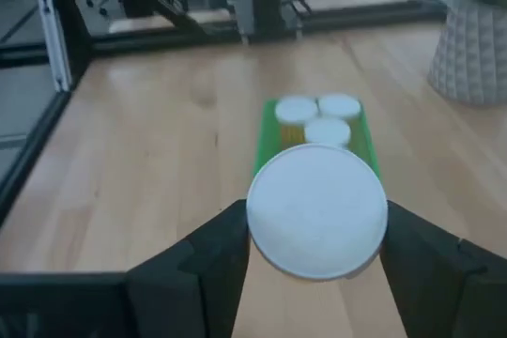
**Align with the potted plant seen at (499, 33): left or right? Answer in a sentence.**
In the photo, the potted plant seen at (499, 33) is found to the right of the gripper.

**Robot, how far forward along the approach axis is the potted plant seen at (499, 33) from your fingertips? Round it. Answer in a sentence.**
The remaining forward travel before the fingers are even with the potted plant seen at (499, 33) is 12 in.

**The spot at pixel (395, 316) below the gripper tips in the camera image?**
Yes.

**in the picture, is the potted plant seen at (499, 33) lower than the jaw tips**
No.

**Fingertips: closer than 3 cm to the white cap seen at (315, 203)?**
Yes.

